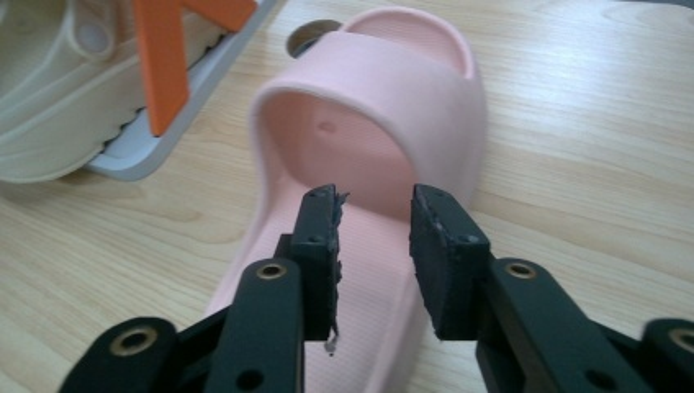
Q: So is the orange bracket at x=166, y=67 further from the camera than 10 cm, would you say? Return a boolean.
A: True
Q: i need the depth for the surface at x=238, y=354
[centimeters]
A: About 5.1 cm.
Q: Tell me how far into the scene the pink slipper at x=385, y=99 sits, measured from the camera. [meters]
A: About 0.131 m.
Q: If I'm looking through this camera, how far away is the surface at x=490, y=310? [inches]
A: About 2.8 in.
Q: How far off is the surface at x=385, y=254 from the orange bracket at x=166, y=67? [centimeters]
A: About 17.9 cm.
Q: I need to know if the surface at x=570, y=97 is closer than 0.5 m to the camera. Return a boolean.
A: True
